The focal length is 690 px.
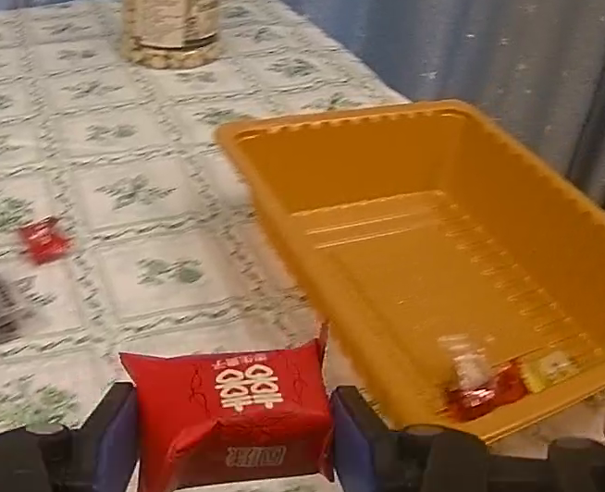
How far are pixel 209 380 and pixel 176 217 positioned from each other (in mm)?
329

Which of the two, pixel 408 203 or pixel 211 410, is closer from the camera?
pixel 211 410

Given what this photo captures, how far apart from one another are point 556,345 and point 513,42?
3.418 ft

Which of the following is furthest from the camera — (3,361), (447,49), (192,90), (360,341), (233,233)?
(447,49)

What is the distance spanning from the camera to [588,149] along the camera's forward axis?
4.713 feet

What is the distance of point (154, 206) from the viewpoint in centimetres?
46.8

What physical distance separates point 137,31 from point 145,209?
0.255 meters

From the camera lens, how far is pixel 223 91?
2.036 feet

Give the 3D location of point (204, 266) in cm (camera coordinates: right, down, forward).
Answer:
(-6.1, 1.3, 42.9)

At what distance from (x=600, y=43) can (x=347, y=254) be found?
1.068 meters

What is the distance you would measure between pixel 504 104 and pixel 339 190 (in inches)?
39.75

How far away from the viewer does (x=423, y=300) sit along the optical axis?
43.3cm

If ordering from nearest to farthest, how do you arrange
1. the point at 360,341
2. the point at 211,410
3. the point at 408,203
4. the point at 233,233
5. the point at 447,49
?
the point at 211,410, the point at 360,341, the point at 233,233, the point at 408,203, the point at 447,49

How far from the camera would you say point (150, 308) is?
393 millimetres

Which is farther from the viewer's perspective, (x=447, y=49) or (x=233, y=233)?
(x=447, y=49)

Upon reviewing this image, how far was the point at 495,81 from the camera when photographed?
136.0 centimetres

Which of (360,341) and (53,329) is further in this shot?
(53,329)

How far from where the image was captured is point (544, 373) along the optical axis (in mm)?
374

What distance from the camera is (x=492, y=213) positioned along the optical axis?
49.2 cm

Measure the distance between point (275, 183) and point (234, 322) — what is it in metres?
0.116

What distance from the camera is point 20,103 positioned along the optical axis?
559 mm

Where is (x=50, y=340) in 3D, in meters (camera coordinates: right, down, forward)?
(-0.138, 0.053, 0.361)

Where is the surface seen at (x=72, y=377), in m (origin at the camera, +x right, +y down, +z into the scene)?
(-0.119, 0.069, 0.343)
